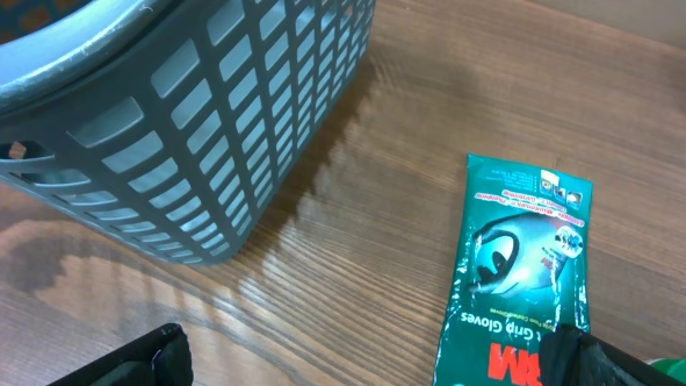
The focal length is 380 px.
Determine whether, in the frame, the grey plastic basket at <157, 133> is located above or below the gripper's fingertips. The grey plastic basket at <157, 133> appears above the gripper's fingertips in the frame.
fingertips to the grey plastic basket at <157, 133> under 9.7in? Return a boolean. True
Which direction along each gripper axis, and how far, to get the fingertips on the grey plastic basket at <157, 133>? It's 9.5cm left, 2.9cm up and 9.5cm forward in the gripper's frame.
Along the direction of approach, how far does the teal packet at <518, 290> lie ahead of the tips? That'd be 21.5cm.
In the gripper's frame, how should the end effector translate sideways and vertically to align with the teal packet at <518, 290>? Aligning the claw with the teal packet at <518, 290> in gripper coordinates takes 13.9cm right and 15.2cm down.
